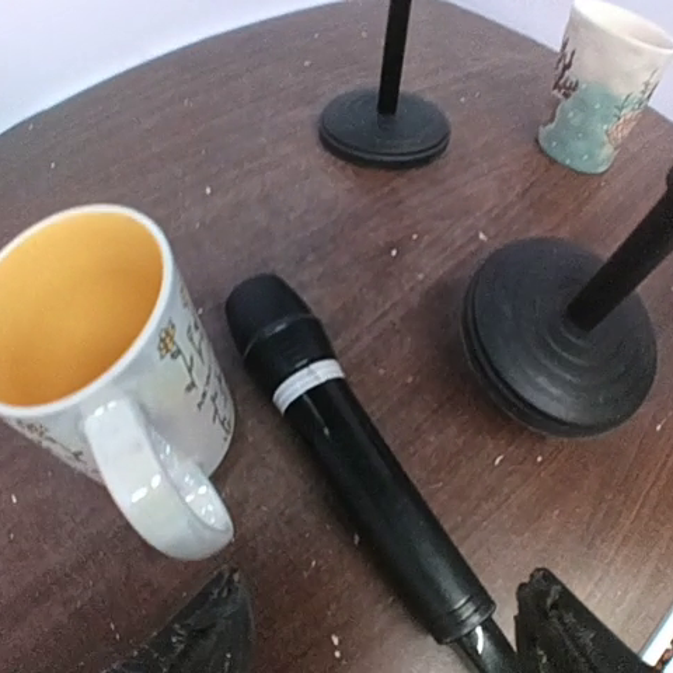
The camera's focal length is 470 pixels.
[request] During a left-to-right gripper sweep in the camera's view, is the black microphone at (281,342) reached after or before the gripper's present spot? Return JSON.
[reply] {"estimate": "before"}
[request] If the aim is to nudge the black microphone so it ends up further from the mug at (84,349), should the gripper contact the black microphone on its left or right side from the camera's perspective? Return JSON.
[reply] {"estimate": "left"}
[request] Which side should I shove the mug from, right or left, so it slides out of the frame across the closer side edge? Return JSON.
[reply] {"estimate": "right"}
